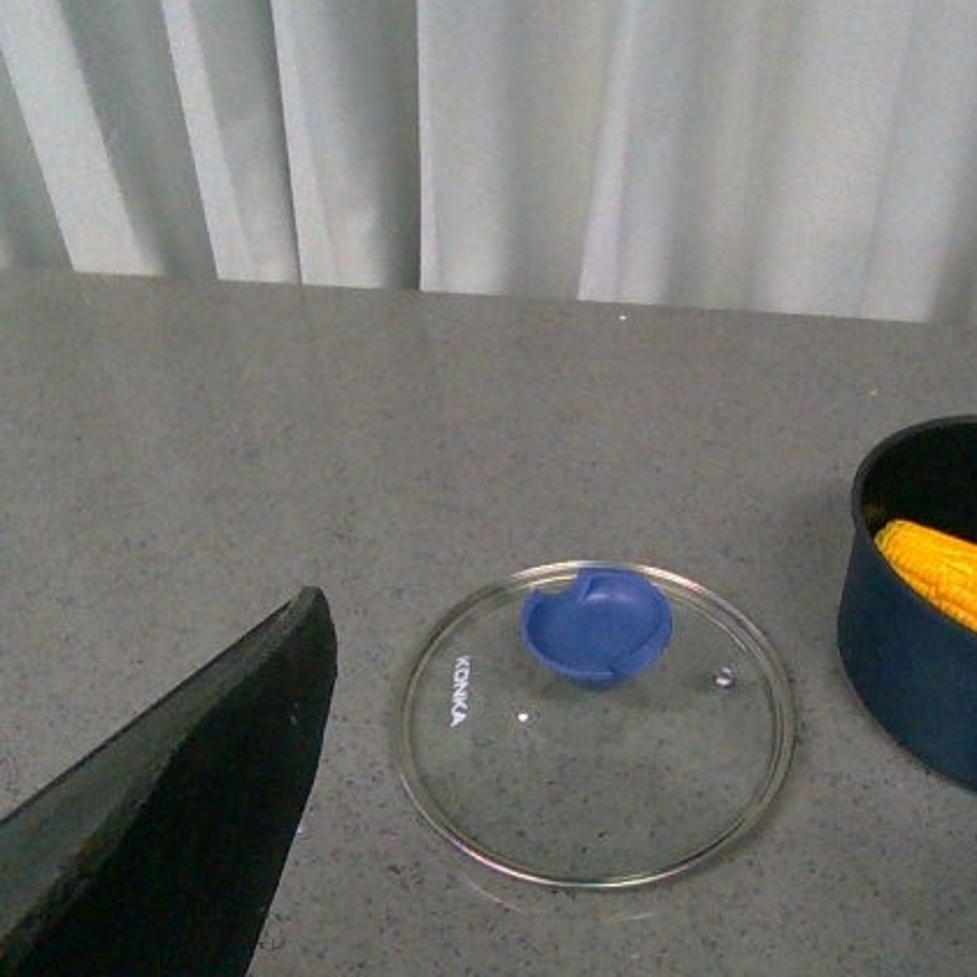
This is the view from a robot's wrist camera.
Relative to the TCP, is the pot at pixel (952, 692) off to the right? (yes/no)
yes
Distance from the end of the fingers to the lid, please. Use mm. Roughly is fine. Use a full sentence.
The straight-line distance between the gripper tips and the lid is 303 millimeters.
As seen by the hand camera, should the hand move up or down to line up on the pot? Use a full sentence.
Judging by the wrist camera, the tool tip reaches alignment with the pot by moving down.
Along the tool's pointing axis, how far past the tip is the pot (mm)? Roughly is fine. Use a full sentence.
Projected onto the approach axis, the distance from the fingertips to the pot comes to 171 millimeters.
